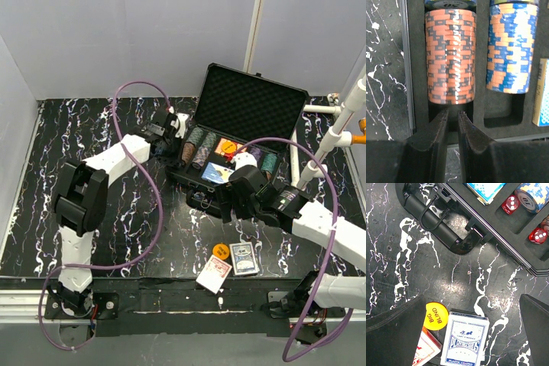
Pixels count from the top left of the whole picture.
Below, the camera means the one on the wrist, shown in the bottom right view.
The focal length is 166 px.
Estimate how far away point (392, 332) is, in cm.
8.7
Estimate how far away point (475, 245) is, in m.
0.23
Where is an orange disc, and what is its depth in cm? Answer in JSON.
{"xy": [436, 315], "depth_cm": 27.6}
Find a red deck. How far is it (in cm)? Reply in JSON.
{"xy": [426, 351], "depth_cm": 27.0}
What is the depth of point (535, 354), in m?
0.11
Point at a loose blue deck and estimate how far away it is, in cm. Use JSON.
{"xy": [465, 339], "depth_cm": 26.8}
